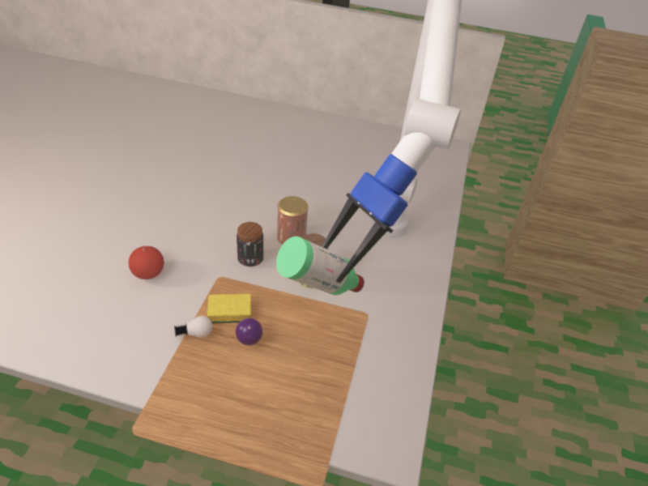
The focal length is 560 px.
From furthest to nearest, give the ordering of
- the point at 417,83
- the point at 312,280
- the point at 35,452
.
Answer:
the point at 35,452
the point at 417,83
the point at 312,280

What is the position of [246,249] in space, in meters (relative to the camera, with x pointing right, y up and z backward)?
(-0.178, -0.014, -1.292)

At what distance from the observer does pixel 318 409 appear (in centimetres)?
107.7

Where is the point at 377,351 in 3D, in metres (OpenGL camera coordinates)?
(0.112, -0.230, -1.186)

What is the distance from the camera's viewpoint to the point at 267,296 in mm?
1274

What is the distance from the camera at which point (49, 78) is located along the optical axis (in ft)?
6.283

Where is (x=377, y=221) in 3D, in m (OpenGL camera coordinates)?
(0.080, 0.032, -0.841)

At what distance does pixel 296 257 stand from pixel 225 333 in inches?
17.07

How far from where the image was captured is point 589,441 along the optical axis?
2082 mm

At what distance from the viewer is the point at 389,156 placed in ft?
2.771

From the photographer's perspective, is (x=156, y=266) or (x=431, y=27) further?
(x=156, y=266)

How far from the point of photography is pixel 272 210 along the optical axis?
1.497 m

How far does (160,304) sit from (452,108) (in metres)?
0.766

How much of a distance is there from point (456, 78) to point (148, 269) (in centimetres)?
106.3

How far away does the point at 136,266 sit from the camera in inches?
48.80

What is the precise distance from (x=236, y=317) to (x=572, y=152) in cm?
157.7

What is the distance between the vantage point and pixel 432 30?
89.1 centimetres

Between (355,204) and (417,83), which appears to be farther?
(417,83)

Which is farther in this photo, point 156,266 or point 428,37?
point 156,266

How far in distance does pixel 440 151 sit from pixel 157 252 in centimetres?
94.6

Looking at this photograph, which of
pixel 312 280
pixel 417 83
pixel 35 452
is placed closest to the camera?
pixel 312 280

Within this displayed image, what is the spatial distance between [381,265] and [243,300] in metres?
0.357

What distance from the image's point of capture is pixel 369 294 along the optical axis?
4.276ft
